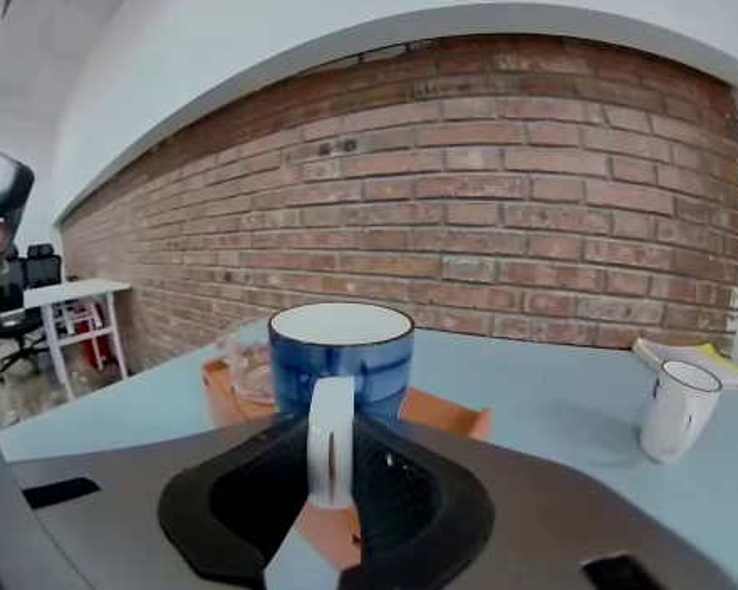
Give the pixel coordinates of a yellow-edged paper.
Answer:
(690, 357)

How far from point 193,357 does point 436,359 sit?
0.441m

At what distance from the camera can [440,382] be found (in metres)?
0.369

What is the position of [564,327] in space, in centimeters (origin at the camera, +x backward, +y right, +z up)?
(-48.5, 42.0, -6.9)

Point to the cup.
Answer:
[341,347]

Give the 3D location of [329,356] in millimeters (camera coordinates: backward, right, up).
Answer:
(-109, -17, -27)

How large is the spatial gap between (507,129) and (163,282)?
1370 millimetres

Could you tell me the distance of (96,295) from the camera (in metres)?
1.007

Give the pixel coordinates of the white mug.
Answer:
(676, 411)

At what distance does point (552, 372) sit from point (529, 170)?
0.388 meters

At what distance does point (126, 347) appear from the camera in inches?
51.48

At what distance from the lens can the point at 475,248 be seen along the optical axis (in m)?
0.522

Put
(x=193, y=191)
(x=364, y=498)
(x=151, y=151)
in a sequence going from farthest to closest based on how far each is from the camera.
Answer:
1. (x=151, y=151)
2. (x=193, y=191)
3. (x=364, y=498)

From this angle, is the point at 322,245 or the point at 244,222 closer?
the point at 322,245

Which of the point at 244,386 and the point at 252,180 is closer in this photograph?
the point at 244,386

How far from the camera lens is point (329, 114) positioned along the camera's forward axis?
56.2cm

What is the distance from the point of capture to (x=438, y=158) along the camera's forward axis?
1.669 feet

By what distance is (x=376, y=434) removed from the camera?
0.284ft

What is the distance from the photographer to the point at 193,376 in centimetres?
33.3

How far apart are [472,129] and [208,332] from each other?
107.1cm
